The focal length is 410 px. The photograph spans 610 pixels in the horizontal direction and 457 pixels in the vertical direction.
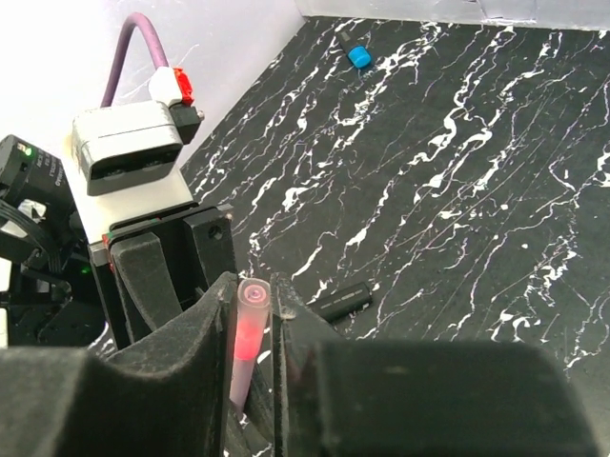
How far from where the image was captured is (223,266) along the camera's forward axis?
21.5cm

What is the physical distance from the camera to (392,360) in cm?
3.3

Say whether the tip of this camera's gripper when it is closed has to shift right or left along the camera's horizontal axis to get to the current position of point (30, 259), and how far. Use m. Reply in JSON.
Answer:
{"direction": "left", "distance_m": 0.153}

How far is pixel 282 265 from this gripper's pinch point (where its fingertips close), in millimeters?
368

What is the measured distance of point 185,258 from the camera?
216 mm

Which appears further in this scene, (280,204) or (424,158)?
(280,204)

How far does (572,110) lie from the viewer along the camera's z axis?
1.518ft

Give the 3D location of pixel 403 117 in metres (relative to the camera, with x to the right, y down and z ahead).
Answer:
(0.129, -0.147, 0.561)

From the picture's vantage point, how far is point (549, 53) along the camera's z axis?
51.6 cm

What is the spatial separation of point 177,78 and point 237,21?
0.619m

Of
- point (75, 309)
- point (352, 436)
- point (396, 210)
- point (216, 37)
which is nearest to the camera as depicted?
point (352, 436)

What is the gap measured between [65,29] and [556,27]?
0.651m

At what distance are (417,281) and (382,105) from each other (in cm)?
27.5

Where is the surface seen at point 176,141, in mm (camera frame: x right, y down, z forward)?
(-57, -39, 181)

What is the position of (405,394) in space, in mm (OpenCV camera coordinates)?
(8, 13, 32)

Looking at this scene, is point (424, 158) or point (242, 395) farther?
point (424, 158)

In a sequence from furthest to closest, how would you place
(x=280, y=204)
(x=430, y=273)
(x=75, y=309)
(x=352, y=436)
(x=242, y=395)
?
1. (x=280, y=204)
2. (x=430, y=273)
3. (x=75, y=309)
4. (x=242, y=395)
5. (x=352, y=436)

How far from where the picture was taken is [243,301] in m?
0.145

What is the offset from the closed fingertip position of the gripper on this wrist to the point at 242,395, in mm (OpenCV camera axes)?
(-11, 60, 45)

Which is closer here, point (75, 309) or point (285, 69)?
point (75, 309)

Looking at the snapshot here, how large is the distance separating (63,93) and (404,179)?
1.658 feet

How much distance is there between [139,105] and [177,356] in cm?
14.0

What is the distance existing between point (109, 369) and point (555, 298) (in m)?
0.412

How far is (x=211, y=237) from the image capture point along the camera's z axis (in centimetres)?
21.0

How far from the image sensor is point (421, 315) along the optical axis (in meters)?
0.413

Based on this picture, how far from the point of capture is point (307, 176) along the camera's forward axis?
1.896ft

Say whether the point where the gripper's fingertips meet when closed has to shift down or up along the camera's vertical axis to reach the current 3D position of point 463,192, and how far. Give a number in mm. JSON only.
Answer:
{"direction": "up", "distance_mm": 58}
